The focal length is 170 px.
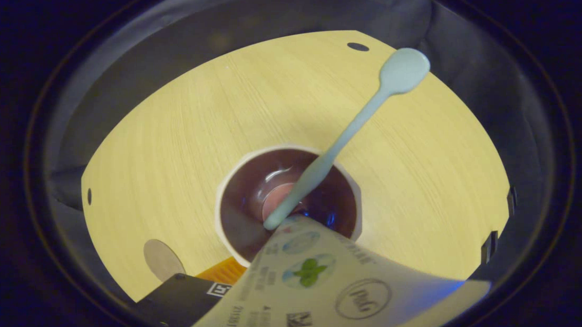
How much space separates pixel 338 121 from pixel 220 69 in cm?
26.8

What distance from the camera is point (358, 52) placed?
0.893 feet

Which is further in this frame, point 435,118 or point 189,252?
point 435,118

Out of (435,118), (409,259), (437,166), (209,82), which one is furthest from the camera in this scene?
(209,82)

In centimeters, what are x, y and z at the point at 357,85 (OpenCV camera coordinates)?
(10.6, -14.8, 23.4)

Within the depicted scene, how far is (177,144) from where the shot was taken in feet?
0.69

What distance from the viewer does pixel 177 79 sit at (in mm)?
283

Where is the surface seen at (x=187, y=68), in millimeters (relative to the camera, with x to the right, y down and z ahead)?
(-258, -272, 293)

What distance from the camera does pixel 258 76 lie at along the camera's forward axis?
25.1cm

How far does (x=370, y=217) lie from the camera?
0.552 ft

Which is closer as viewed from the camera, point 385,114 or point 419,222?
point 419,222

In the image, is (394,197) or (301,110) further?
(301,110)

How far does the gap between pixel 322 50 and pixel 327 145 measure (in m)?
0.26

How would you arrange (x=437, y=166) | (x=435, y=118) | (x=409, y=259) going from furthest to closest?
(x=435, y=118), (x=437, y=166), (x=409, y=259)

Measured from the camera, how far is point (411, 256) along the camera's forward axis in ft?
0.47

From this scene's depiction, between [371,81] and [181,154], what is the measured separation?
33.0 centimetres

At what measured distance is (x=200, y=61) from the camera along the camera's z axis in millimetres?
295

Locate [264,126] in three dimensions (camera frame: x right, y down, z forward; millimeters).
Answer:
(-35, -56, 214)

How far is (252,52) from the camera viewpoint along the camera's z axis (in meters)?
0.29

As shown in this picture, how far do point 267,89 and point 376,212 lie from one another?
247 mm

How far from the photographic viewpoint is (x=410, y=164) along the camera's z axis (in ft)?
0.61

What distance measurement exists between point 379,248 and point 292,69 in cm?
33.1

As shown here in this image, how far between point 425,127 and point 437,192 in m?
0.12
